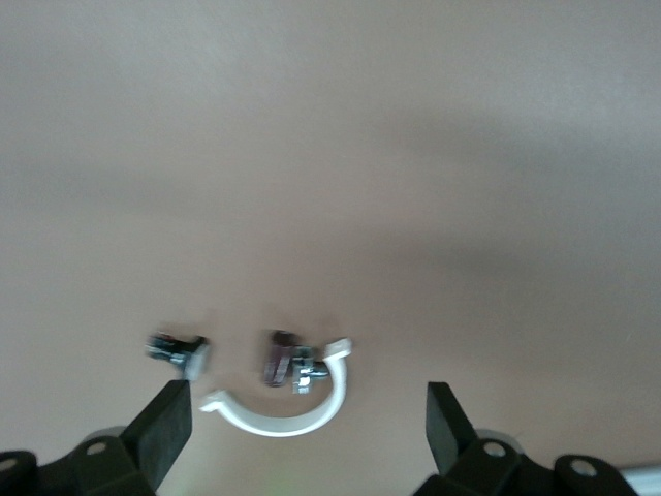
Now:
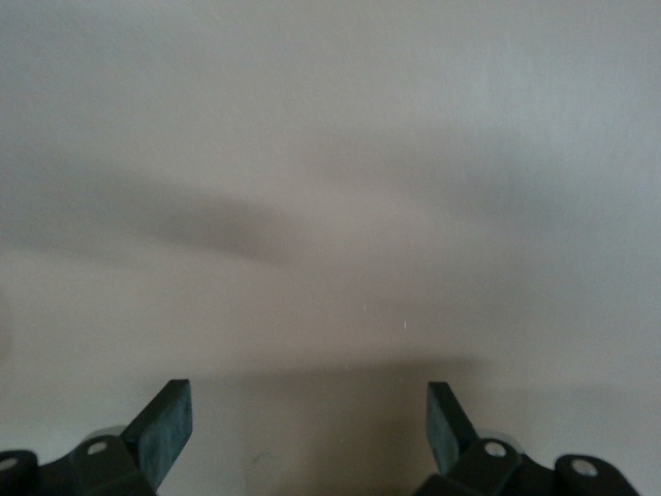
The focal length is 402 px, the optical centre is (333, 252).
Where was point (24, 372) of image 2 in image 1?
[380, 386]
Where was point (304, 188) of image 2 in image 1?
[567, 260]
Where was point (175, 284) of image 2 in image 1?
[481, 325]
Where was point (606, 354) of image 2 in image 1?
out of view
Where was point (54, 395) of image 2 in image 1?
[394, 399]
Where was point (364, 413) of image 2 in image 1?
[593, 399]
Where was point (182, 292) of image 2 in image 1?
[484, 329]
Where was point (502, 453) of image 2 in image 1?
on the gripper
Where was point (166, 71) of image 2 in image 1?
[495, 209]
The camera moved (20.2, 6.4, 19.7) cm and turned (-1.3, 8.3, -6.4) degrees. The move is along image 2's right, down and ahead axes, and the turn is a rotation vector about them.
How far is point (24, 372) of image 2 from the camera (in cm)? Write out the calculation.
Same point in image 1: (380, 386)
Lens distortion: small
Corrected for the turn = (380, 386) rotated by (1.3, -8.3, 6.4) degrees = (307, 377)
Shift in x = 307 − 24 = 283 px
Pixels from centre = 307 − 333 = -26 px
Depth = (focal length × move right − pixels from centre × move ahead) ÷ shift = (402 × 20.2 − (-26) × 19.7) ÷ 283 = (8120.4 − (-512.2)) ÷ 283 = 8632.6 ÷ 283 = 30.5 cm
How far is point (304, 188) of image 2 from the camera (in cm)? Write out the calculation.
Same point in image 1: (567, 260)
Lens distortion: small
Corrected for the turn = (567, 260) rotated by (1.3, -8.3, 6.4) degrees = (493, 272)
Shift in x = 493 − 304 = 189 px
Pixels from centre = 493 − 333 = 160 px
Depth = (focal length × move right − pixels from centre × move ahead) ÷ shift = (402 × 20.2 − 160 × 19.7) ÷ 189 = (8120.4 − 3152) ÷ 189 = 4968.4 ÷ 189 = 26.3 cm
